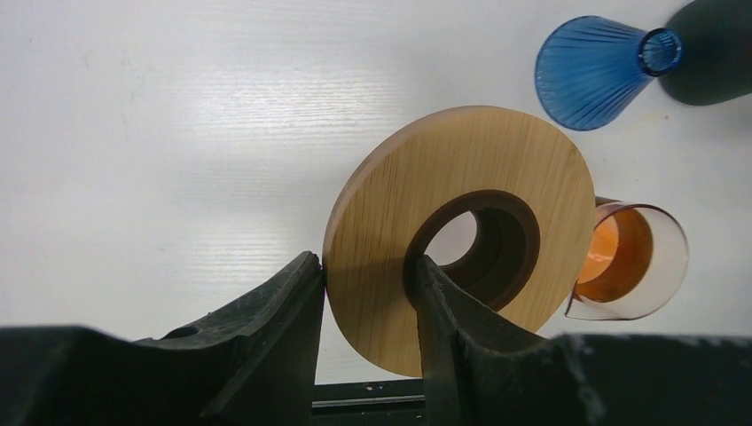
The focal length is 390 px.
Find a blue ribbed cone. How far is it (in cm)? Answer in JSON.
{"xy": [601, 58], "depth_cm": 31.2}
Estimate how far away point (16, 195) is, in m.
0.304
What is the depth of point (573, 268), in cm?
17.1
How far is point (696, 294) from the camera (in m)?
0.385
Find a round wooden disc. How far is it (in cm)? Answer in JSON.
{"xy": [473, 150], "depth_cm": 13.6}
